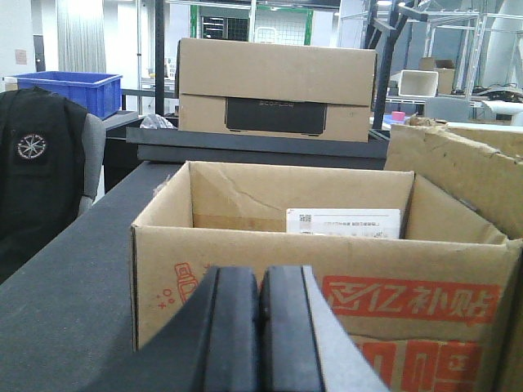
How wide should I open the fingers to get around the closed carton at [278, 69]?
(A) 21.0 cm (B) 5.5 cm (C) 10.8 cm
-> A
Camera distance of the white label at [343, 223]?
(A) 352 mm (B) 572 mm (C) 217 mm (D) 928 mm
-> A
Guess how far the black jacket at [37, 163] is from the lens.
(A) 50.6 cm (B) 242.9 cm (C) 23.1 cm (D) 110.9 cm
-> D
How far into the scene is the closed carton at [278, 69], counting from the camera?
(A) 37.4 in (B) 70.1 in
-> A
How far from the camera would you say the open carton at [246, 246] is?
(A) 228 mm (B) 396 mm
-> A
